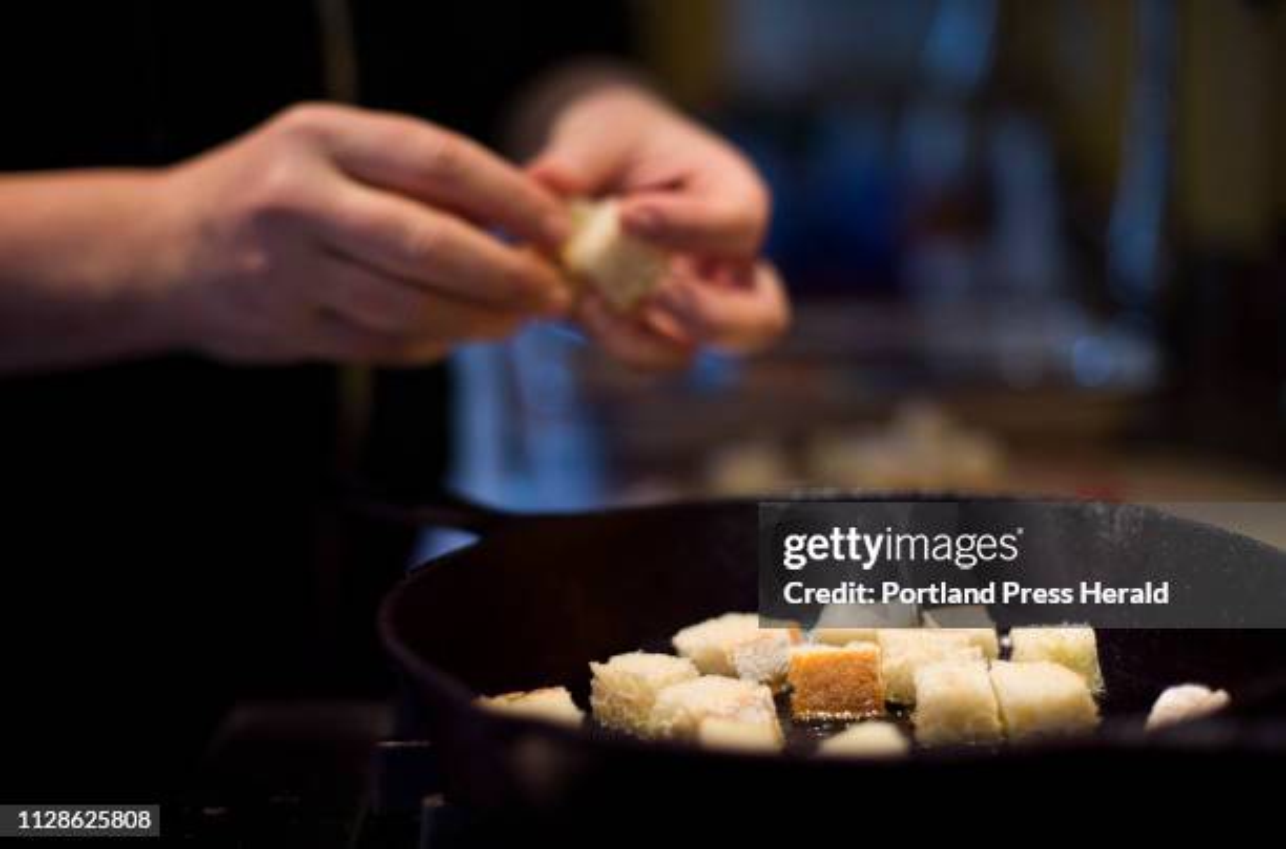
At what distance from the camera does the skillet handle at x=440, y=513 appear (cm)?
67.7 cm from the camera.
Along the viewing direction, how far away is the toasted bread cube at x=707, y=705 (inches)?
About 22.9 in.
